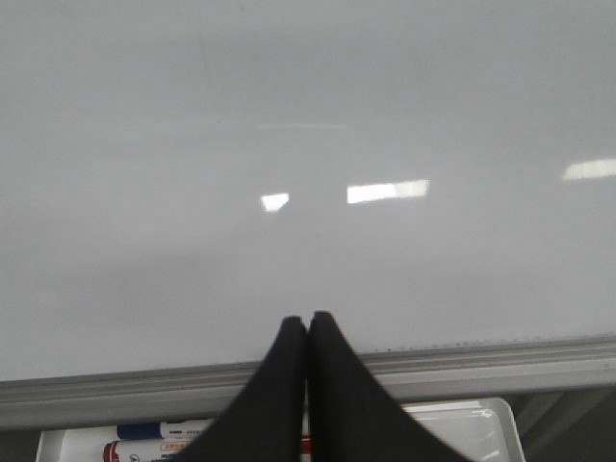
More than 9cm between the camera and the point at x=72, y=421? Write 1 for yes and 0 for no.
1
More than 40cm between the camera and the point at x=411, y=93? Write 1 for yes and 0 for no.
0
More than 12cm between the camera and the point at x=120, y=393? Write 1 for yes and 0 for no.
1
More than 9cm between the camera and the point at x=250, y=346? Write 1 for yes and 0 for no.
1
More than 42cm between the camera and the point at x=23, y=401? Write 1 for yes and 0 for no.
0
